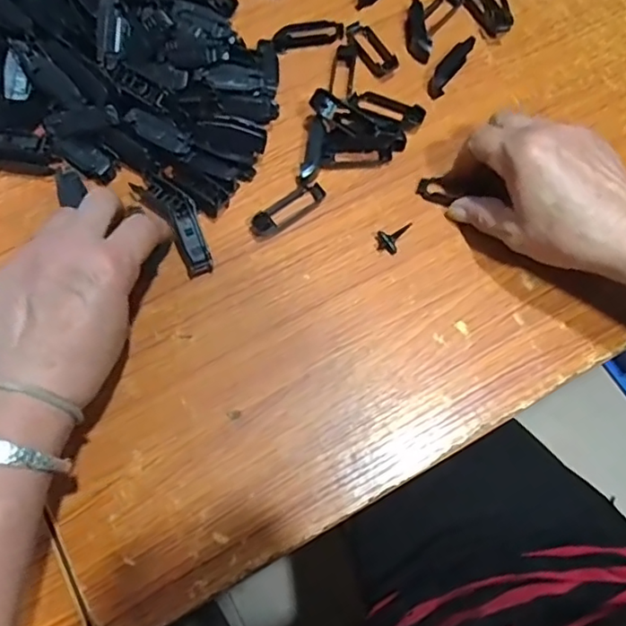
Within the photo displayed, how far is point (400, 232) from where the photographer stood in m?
0.404

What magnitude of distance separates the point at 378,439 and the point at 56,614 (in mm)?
209

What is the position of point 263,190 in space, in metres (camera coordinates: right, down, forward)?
(-0.036, -0.088, 0.412)

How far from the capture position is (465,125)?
0.425 meters

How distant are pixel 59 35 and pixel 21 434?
10.91 inches

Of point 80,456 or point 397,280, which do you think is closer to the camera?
point 80,456

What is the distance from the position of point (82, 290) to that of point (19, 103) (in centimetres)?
19.4

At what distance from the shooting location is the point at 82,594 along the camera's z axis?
0.326 m

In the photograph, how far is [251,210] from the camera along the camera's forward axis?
407mm

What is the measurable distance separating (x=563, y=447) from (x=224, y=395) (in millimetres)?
746

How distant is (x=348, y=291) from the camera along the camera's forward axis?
39.0cm

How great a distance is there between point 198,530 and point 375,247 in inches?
8.39

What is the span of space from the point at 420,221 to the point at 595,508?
26.6 centimetres

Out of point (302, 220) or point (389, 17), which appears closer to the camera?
point (302, 220)

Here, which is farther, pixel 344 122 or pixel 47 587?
pixel 344 122

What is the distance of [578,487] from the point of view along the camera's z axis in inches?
18.18

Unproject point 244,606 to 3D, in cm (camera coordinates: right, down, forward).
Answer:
(-10.0, 42.8, 84.6)

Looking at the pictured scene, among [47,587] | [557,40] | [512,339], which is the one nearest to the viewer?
[47,587]

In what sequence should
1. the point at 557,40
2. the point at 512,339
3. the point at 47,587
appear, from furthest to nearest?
1. the point at 557,40
2. the point at 512,339
3. the point at 47,587

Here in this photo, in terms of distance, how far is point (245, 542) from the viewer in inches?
13.29

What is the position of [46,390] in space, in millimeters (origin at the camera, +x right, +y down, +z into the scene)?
(-133, 39, 287)

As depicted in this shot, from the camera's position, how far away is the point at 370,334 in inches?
14.95

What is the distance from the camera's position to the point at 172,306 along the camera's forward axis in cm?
38.6
